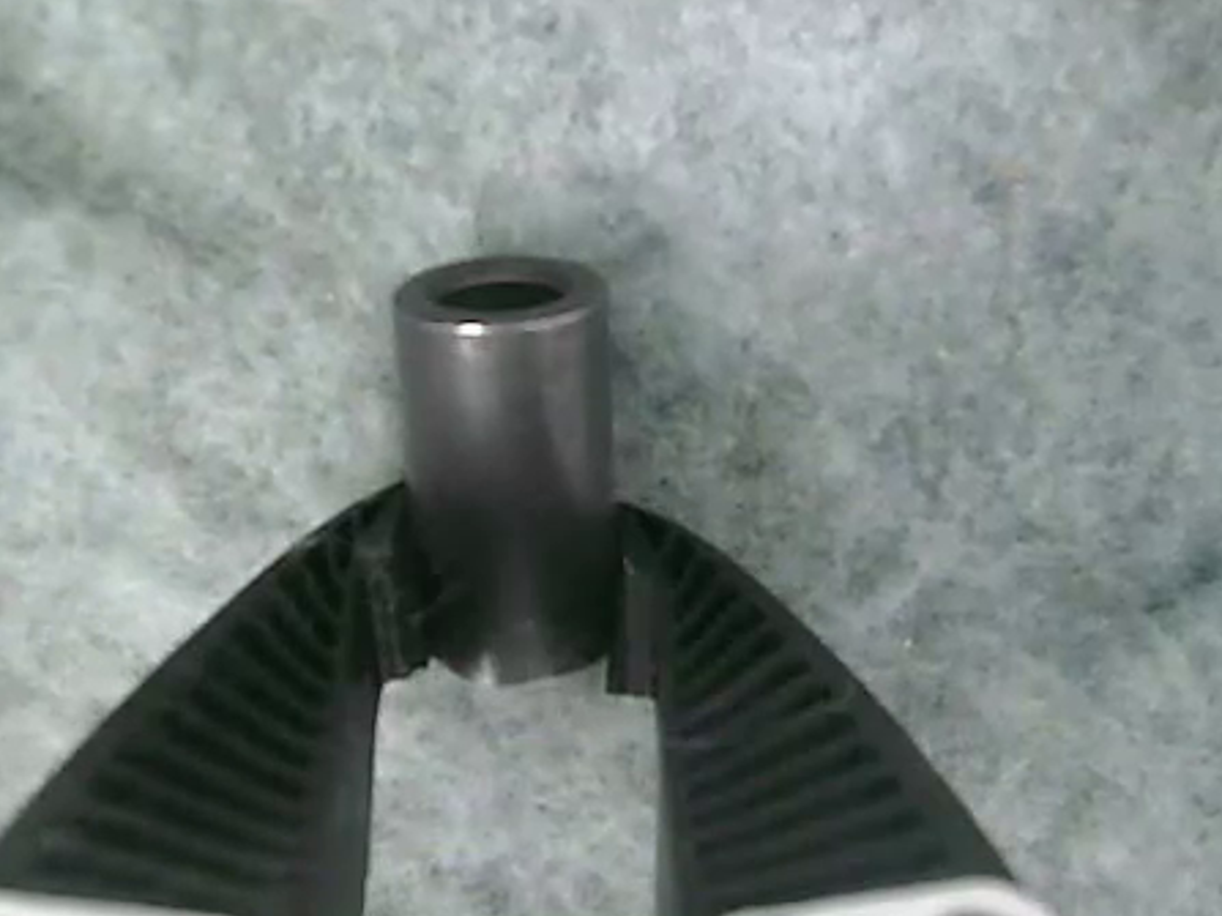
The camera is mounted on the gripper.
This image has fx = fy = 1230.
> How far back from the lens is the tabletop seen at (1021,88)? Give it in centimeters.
12 centimeters
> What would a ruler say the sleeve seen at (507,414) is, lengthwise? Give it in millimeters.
39 millimeters
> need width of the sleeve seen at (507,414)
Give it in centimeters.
2 centimeters
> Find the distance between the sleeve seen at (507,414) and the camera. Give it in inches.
4 inches
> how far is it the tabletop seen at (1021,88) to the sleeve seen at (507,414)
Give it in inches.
2 inches
